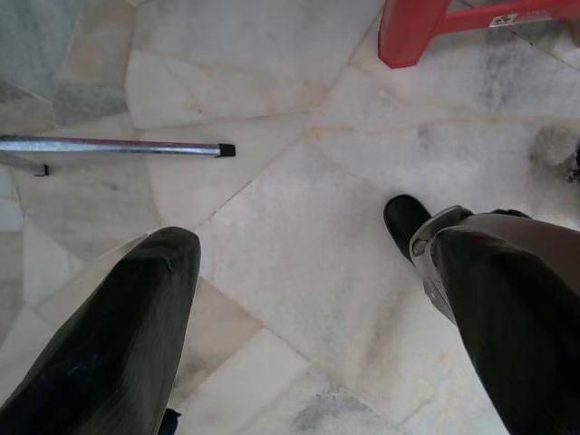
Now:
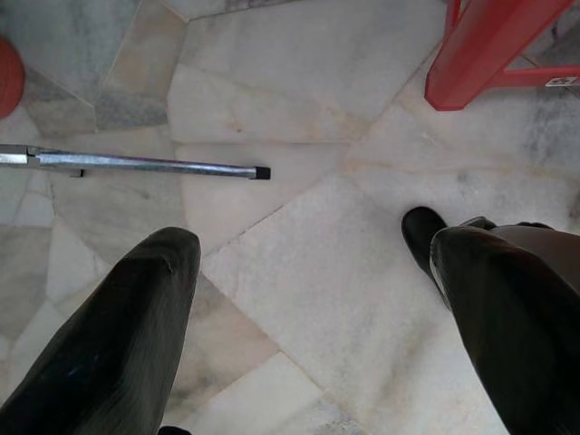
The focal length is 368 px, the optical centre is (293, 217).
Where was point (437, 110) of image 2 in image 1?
[391, 67]
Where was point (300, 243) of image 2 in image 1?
[272, 216]
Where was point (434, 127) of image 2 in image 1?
[391, 85]
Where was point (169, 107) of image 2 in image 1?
[128, 95]
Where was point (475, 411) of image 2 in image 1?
[460, 363]
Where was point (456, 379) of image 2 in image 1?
[438, 333]
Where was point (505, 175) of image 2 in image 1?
[465, 126]
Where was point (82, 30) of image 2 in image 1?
[30, 25]
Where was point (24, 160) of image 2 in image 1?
out of view
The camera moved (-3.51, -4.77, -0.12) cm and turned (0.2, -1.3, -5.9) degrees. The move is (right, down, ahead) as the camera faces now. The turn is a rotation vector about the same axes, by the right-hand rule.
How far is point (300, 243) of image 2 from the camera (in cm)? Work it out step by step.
Match in image 1: (272, 216)
Lens distortion: small
With the camera's turn undone = (272, 216) rotated by (-0.2, 1.3, 5.9) degrees = (281, 216)
Shift in y = 216 - 243 = -27 px
Pixels from centre = 216 - 217 = -1 px
Depth = (focal length · move down - pixels from centre · move ahead) / shift = (368 · (-4.77) - (-1) · (-0.12)) / (-27) = (-1755.36 - 0.12) / (-27) = -1755.48 / (-27) = 65.0 cm
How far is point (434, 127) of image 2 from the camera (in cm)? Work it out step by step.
Match in image 1: (391, 85)
Lens distortion: small
With the camera's turn undone = (391, 85) rotated by (-0.2, 1.3, 5.9) degrees = (413, 97)
Shift in y = 97 - 127 = -30 px
Pixels from centre = 97 - 217 = -120 px
Depth = (focal length · move down - pixels from centre · move ahead) / shift = (368 · (-4.77) - (-120) · (-0.12)) / (-30) = (-1755.36 - 14.4) / (-30) = -1769.76 / (-30) = 59.0 cm
